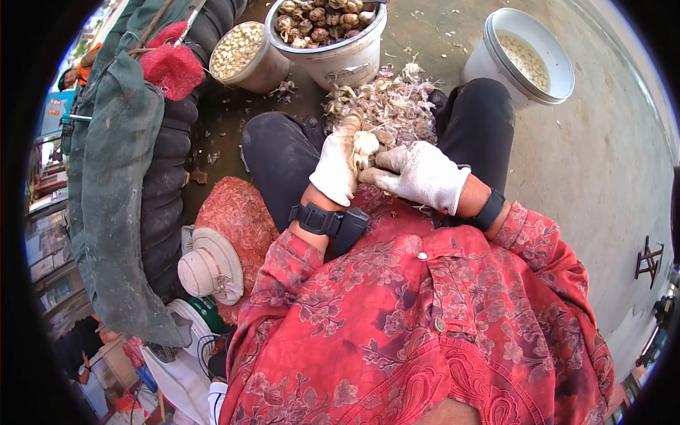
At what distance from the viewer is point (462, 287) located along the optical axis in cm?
17.7

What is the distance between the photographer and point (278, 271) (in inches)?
10.91

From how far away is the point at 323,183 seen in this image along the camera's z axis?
0.898 ft

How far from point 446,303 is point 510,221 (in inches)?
5.66

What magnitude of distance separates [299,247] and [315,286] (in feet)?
0.221

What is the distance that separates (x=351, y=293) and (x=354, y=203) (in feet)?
0.711

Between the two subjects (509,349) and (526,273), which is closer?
(509,349)

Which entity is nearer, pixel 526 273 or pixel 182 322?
pixel 526 273

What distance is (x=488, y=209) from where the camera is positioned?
0.759 feet

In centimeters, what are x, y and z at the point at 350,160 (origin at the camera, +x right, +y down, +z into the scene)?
(-0.8, -7.3, 27.9)

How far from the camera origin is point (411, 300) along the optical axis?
19.1 centimetres

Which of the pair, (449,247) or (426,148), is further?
(426,148)

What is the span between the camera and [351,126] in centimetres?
27.9

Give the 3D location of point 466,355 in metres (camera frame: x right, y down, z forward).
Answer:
(0.085, 0.109, 0.128)

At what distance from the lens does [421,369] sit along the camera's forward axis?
4.78 inches

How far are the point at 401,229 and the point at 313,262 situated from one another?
0.438ft

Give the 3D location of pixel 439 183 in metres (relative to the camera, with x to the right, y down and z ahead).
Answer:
(0.101, -0.039, 0.250)

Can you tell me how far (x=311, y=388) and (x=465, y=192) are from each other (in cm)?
26.2

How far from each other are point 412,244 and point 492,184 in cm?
19.8

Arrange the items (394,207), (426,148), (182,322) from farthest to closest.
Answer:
1. (182,322)
2. (394,207)
3. (426,148)

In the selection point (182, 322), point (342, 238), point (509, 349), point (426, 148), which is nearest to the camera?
point (509, 349)

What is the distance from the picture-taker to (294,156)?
1.185 feet

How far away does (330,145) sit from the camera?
27.4cm
